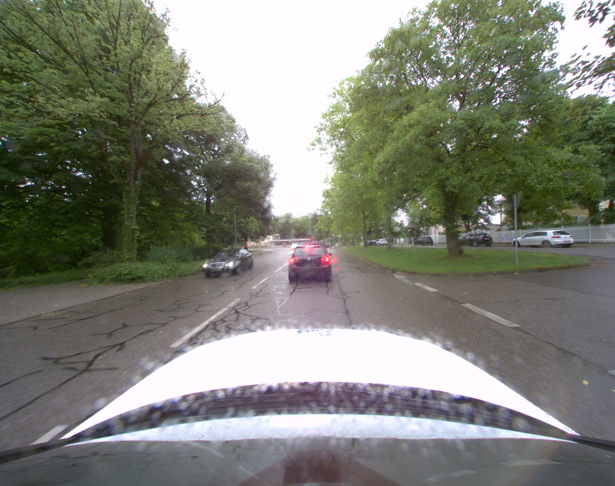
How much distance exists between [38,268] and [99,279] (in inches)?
479

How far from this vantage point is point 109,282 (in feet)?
35.0

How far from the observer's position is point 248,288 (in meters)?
8.00

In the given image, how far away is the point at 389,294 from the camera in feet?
21.5

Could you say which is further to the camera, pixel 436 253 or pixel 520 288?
pixel 436 253

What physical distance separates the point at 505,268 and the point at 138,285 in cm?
1541

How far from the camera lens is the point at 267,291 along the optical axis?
742 cm

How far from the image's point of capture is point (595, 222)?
2118 centimetres

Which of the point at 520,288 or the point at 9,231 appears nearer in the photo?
the point at 520,288

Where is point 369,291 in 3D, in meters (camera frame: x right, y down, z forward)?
(1.78, 1.50, 7.11)

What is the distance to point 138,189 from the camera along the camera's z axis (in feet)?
36.6

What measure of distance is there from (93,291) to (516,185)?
18.2 meters

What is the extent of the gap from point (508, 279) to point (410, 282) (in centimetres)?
309

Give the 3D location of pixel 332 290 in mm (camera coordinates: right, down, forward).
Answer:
(687, 1569, 7535)

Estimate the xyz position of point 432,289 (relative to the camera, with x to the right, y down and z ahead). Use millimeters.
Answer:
(3795, 1477, 7206)

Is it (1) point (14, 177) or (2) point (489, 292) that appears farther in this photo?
(1) point (14, 177)

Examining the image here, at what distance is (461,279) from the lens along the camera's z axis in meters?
8.45

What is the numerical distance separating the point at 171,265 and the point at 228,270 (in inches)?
114

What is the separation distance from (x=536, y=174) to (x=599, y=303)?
21.2ft

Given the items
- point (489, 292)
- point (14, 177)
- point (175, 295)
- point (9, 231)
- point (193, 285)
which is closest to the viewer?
point (489, 292)

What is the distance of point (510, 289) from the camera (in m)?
6.47

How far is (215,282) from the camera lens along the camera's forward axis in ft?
31.3

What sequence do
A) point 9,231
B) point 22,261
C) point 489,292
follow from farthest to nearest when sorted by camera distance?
point 22,261 > point 9,231 > point 489,292
